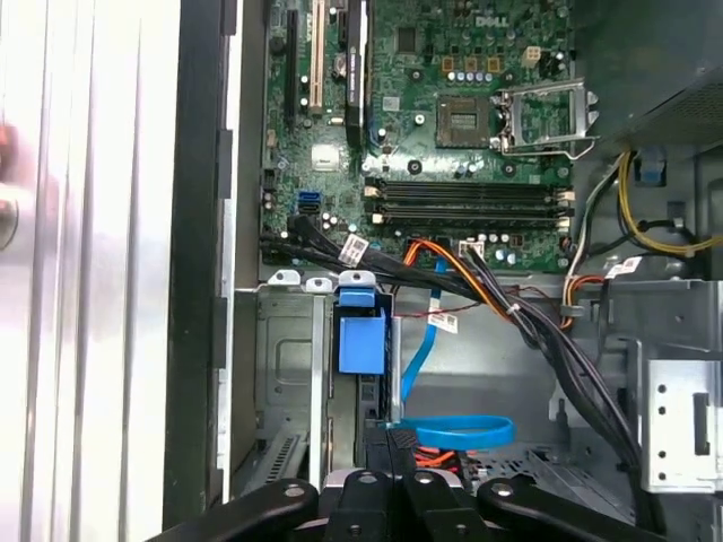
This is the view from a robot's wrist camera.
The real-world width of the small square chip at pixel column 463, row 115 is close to 4.1 centimeters.
